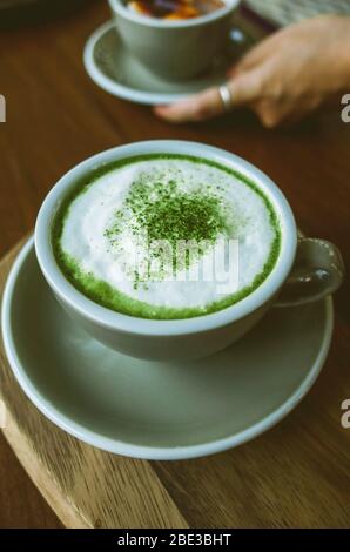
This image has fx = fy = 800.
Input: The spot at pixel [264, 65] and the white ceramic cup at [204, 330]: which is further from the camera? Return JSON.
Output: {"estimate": "spot at pixel [264, 65]"}
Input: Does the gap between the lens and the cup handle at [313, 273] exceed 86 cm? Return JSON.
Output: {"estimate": false}
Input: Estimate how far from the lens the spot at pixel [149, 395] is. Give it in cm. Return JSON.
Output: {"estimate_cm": 36.7}
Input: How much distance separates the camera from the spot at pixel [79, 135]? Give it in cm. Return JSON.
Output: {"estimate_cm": 51.6}
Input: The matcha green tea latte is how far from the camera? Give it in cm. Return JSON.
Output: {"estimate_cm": 37.5}
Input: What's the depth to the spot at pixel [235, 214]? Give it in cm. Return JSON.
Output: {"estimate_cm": 38.6}
